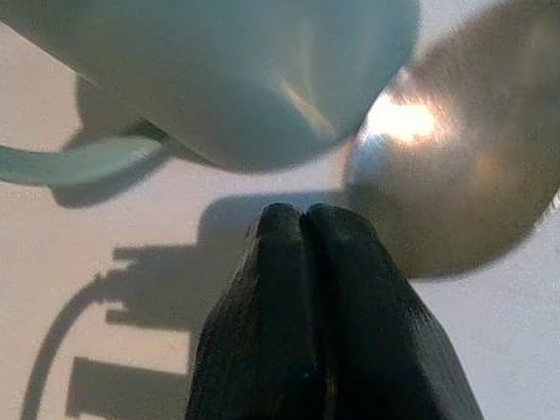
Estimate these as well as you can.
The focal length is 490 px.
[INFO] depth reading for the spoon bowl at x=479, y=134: 0.106 m
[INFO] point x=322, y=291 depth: 0.074 m
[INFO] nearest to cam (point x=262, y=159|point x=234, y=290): point x=234, y=290
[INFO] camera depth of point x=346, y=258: 0.077 m
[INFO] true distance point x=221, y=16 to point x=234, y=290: 0.044 m
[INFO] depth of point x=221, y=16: 0.078 m
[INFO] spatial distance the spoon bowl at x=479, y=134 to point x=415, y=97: 0.018 m
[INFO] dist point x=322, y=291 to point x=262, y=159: 0.057 m
